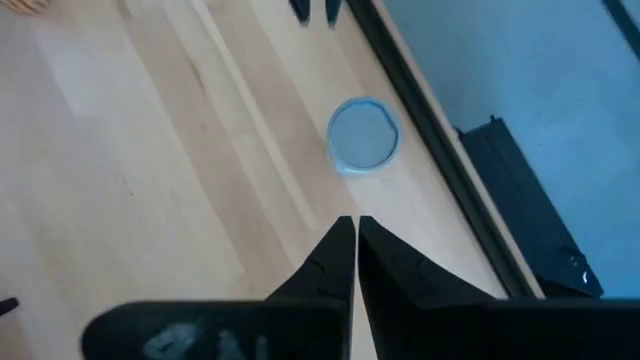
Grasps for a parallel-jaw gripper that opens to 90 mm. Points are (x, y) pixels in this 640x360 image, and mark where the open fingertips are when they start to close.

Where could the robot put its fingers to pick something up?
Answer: [[324, 113], [393, 169]]

